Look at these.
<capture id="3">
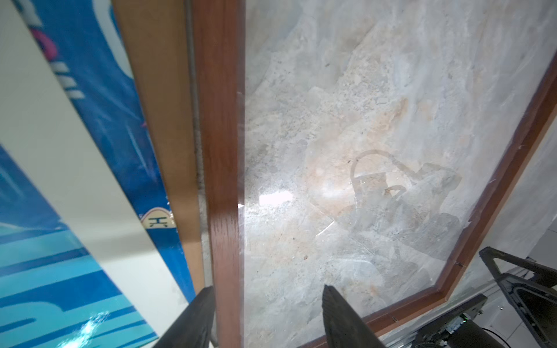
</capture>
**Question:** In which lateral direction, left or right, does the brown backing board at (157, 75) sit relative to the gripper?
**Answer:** Left.

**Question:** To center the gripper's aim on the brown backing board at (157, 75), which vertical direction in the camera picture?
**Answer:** Up.

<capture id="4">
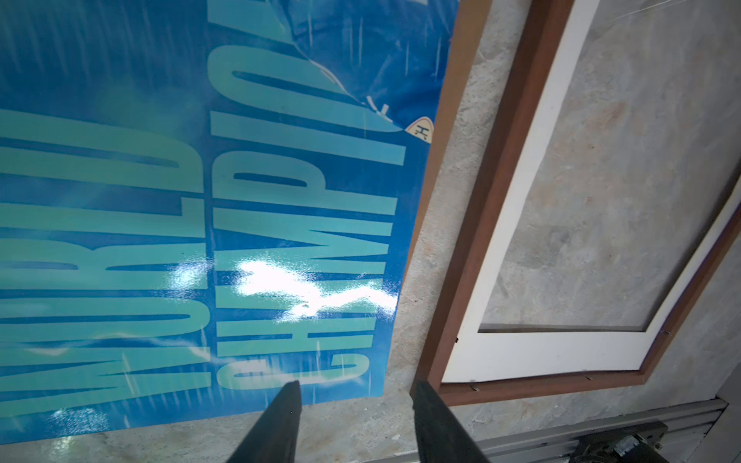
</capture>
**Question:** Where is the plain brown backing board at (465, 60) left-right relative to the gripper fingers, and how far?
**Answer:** Right: 6.5 centimetres.

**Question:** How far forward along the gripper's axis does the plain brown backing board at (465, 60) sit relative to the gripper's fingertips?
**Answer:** Roughly 11.8 centimetres.

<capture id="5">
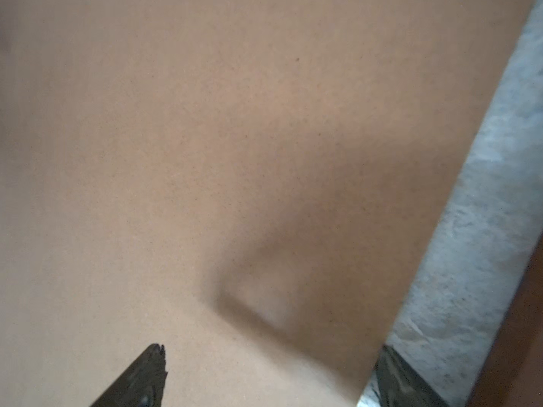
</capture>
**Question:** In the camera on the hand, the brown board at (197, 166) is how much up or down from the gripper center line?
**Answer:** Up: 5.1 centimetres.

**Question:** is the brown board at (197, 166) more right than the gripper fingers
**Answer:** No.

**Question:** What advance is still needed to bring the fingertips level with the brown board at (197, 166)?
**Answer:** Roughly 5.8 centimetres.

